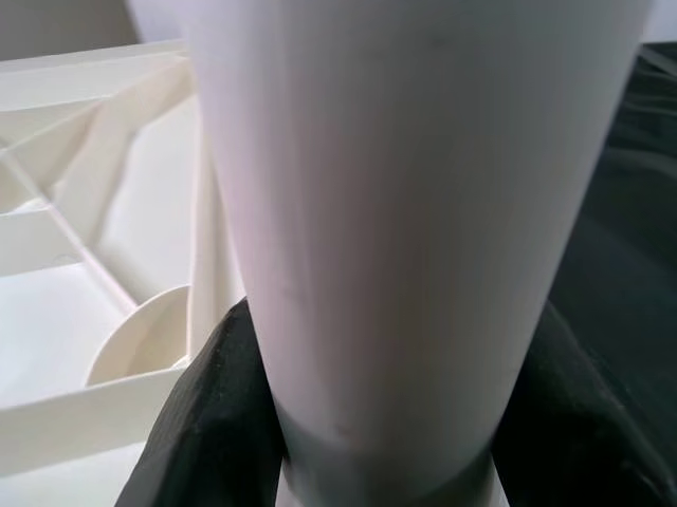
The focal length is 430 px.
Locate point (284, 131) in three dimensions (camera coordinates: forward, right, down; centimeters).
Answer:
(4.6, -0.6, -1.3)

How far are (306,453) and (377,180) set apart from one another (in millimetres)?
41

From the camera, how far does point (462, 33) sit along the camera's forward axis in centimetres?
3.9

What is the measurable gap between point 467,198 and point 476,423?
31mm

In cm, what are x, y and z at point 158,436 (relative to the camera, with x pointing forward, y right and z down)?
(5.8, -2.4, 2.6)

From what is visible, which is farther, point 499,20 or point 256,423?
point 256,423

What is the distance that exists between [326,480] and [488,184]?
0.155 ft

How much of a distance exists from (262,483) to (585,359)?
4.9cm

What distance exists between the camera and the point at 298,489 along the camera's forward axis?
0.224 feet

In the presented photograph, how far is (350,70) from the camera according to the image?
41mm

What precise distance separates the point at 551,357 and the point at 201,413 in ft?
0.159

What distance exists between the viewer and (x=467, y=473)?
2.43 inches

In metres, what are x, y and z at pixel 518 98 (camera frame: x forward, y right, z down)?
(0.043, 0.018, -0.015)

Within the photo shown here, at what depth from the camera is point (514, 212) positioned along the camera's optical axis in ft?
0.161

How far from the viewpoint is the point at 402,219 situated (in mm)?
47

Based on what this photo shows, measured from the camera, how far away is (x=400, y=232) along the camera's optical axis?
0.158 ft

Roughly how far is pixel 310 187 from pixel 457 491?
0.049 m

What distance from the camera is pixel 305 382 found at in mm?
55

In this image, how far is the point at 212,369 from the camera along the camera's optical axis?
6.3 centimetres
